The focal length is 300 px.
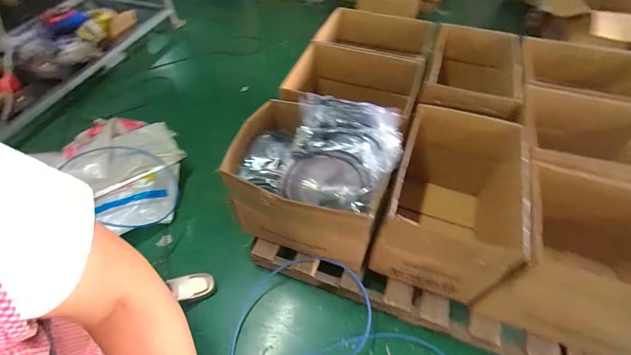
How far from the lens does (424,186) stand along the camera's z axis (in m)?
1.324

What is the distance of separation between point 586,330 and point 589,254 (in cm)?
35.0

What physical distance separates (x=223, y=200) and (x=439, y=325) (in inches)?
39.04

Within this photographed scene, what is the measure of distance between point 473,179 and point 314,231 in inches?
28.77

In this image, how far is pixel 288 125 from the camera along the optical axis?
110.4 centimetres

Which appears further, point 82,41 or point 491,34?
point 82,41

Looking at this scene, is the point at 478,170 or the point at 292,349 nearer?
the point at 292,349

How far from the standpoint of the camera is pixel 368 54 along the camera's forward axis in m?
1.267

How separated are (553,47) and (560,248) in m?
0.853

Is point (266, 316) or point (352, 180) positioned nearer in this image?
point (352, 180)

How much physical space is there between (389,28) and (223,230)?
122.2 centimetres

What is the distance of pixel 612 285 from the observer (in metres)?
0.679

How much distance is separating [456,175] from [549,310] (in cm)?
56.3

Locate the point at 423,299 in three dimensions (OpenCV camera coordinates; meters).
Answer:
(0.375, 0.422, 1.049)

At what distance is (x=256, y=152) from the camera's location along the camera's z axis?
3.641ft

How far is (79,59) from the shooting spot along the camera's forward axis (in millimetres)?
2041

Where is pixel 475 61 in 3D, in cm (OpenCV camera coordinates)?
(76.6, -55.4, 144.2)

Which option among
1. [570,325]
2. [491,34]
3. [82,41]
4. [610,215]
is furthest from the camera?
[82,41]

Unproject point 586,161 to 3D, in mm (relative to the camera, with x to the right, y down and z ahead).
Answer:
(829, -50, 924)

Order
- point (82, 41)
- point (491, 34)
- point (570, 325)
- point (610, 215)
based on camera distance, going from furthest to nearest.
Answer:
point (82, 41)
point (491, 34)
point (610, 215)
point (570, 325)

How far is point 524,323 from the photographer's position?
94.4cm

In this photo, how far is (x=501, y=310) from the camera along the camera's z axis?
93.4 centimetres

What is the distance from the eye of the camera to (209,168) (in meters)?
1.502
